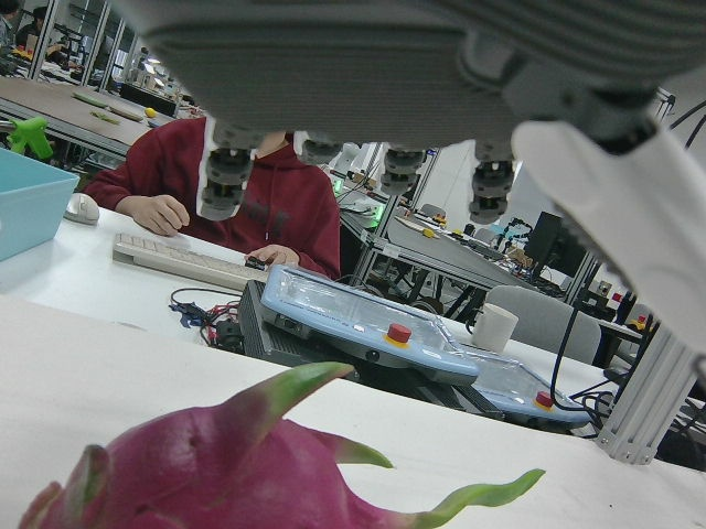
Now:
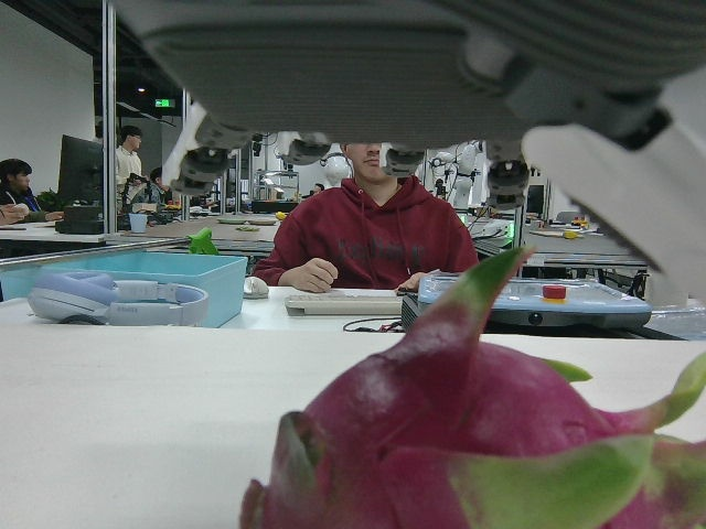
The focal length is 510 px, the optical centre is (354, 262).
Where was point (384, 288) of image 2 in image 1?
[236, 248]
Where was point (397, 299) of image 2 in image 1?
[243, 273]
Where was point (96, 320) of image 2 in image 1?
out of view
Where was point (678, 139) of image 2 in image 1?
moved
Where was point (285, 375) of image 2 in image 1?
[54, 404]
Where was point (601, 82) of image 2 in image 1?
on the gripper
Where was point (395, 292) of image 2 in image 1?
[245, 259]
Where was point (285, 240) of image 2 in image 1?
[140, 159]
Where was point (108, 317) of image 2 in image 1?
out of view
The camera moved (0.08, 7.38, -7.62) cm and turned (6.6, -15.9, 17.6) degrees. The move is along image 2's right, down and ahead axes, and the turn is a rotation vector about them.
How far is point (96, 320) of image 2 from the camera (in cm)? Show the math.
In image 1: out of view, so can't triangulate
Depth ≈ 53.9 cm
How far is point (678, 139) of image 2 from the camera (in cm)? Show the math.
In image 1: it moved, so can't triangulate
Depth ≈ 7.7 cm
